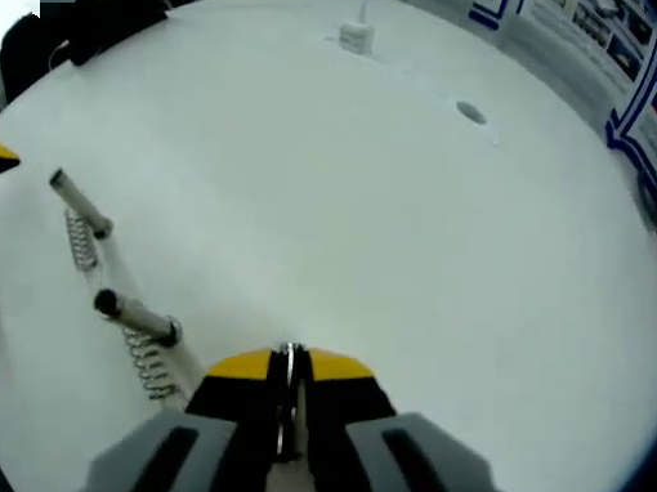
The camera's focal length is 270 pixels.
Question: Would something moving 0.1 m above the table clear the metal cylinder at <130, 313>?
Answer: Yes.

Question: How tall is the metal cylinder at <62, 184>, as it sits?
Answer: Approx. 0.057 m.

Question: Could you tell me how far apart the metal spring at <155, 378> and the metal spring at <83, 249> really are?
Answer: Approx. 0.098 m.

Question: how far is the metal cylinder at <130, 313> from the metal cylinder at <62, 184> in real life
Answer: Approx. 0.086 m.

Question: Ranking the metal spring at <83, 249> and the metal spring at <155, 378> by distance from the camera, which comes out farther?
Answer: The metal spring at <83, 249>.

